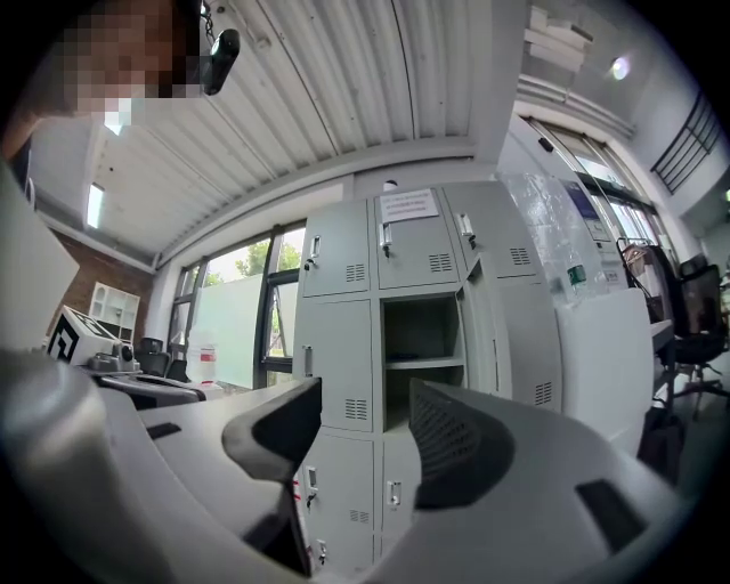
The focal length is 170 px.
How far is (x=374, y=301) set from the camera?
55.2cm

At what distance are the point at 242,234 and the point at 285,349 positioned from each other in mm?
1572

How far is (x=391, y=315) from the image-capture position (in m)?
0.902

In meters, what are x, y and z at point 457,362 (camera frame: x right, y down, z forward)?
(0.277, 0.203, 0.455)

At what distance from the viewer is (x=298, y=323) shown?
1.968 ft

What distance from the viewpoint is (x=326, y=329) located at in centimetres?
56.6

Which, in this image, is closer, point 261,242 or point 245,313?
point 245,313

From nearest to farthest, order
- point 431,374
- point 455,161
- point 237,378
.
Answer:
1. point 431,374
2. point 455,161
3. point 237,378

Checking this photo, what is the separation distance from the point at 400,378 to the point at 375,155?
1.675m

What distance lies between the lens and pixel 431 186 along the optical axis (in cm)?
63.0

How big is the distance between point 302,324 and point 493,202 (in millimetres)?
869

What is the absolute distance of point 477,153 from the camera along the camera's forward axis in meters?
1.075

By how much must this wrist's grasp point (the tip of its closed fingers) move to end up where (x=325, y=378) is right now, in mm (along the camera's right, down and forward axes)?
(-118, 219, 410)

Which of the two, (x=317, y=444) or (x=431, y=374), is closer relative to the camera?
(x=317, y=444)

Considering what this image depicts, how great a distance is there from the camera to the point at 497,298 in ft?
0.789

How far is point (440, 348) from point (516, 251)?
0.548 m

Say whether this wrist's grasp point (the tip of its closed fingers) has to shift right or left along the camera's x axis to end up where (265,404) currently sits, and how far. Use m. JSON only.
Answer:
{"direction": "left", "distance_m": 0.032}

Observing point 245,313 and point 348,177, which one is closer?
point 348,177

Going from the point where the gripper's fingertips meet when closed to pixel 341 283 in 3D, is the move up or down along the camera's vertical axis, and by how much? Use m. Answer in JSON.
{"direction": "up", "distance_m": 0.089}

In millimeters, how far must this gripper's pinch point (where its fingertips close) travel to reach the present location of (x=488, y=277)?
273

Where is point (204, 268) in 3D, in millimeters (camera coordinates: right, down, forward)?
(-2550, -401, 2155)

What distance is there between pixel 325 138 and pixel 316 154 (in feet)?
0.614

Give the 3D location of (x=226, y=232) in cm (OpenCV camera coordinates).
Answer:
(-174.7, -78.0, 177.1)

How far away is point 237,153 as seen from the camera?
1.143 metres

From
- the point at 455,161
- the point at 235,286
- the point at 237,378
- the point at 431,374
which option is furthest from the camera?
the point at 235,286

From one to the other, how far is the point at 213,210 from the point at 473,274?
2819 mm

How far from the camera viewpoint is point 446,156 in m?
1.194
